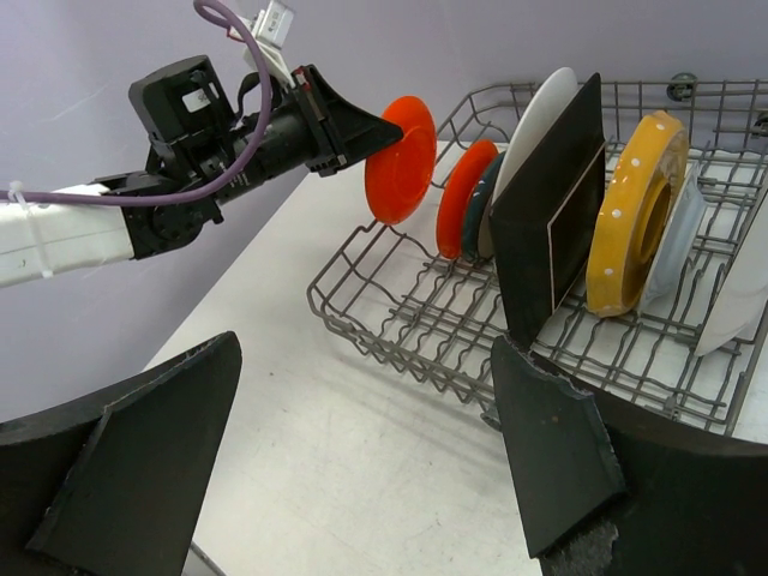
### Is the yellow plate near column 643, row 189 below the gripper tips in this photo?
No

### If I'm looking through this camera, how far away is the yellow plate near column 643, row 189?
36.5 centimetres

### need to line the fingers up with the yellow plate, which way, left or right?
Right

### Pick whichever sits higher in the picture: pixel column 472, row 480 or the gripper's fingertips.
The gripper's fingertips

